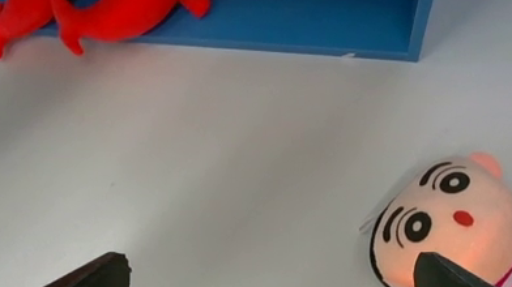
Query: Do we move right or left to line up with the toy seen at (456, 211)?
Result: Right.
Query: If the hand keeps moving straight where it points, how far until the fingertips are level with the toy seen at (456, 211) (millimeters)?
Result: Approximately 136 mm.
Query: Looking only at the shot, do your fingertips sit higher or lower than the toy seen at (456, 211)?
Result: Lower.
